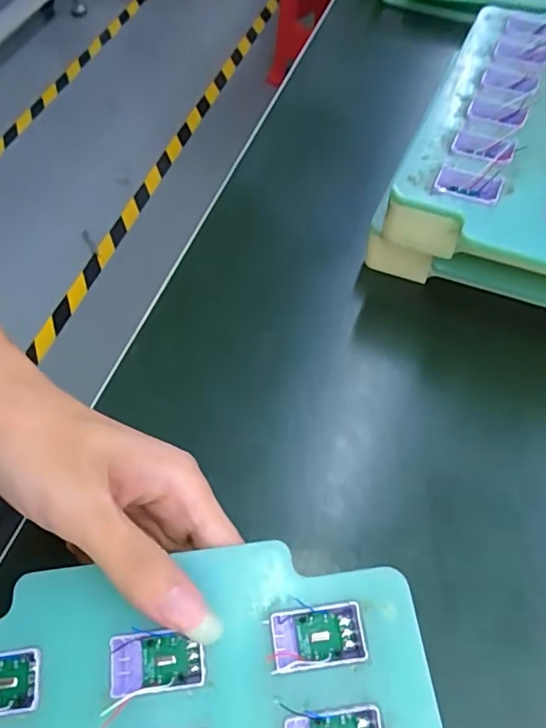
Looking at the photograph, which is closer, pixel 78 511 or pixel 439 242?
pixel 78 511

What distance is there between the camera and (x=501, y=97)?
301 mm

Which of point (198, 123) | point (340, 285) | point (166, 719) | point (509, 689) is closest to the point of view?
point (166, 719)

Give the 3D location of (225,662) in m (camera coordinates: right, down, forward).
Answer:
(-0.016, 0.101, 0.156)

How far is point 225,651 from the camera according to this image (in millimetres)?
157

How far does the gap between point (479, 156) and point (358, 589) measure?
226mm

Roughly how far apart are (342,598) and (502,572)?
0.295ft

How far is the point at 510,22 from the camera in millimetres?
342

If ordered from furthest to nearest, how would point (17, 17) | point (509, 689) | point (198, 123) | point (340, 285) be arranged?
point (17, 17), point (198, 123), point (340, 285), point (509, 689)

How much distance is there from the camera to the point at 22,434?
0.563 ft

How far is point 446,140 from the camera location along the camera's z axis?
28.1 centimetres

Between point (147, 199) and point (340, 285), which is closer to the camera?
point (340, 285)

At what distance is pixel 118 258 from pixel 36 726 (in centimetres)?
138.0

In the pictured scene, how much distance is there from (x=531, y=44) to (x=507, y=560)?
11.80 inches

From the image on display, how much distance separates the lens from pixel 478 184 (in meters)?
0.26

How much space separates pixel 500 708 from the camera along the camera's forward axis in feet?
0.59

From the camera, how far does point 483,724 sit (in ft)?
0.59

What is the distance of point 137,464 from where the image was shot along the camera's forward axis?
0.18 m

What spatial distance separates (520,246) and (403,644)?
0.595 feet

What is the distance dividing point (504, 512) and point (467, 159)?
18.0 centimetres

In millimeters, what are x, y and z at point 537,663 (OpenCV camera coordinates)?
(106, 121, 187)

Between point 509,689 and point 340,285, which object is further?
point 340,285

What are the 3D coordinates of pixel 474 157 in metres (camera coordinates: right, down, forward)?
(0.104, -0.104, 0.276)
